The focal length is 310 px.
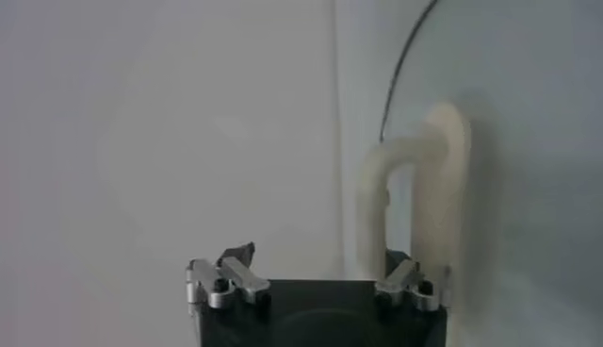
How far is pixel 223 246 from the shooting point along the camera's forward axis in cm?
49.9

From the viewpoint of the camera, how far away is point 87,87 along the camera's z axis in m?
0.438

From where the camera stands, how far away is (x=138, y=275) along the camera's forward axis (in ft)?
1.627

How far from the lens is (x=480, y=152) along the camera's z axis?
0.610ft

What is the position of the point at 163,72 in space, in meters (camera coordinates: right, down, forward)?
(-0.198, -0.152, 0.443)

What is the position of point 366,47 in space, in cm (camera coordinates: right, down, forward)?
(6.6, -13.4, 31.8)

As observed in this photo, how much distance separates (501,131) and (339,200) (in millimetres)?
341

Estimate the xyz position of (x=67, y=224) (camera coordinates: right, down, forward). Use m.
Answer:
(-0.358, 0.070, 0.471)

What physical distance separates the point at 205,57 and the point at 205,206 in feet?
0.724

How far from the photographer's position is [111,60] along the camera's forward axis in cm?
43.4

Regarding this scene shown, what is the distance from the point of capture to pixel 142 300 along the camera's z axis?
1.653ft

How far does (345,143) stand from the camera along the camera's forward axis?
16.58 inches

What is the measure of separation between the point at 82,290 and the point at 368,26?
0.562m

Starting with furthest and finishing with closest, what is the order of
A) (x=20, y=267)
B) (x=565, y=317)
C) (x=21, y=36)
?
(x=20, y=267)
(x=21, y=36)
(x=565, y=317)

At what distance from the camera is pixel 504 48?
0.469ft

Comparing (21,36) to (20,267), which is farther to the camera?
(20,267)

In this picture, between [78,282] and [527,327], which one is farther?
[78,282]

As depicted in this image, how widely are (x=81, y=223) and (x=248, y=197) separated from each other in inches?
10.14

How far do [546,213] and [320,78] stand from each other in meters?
0.379

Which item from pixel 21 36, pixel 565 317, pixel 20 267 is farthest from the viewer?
pixel 20 267

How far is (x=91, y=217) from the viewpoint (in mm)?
472

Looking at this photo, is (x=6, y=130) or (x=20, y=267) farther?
(x=20, y=267)

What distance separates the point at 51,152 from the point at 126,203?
0.126 metres
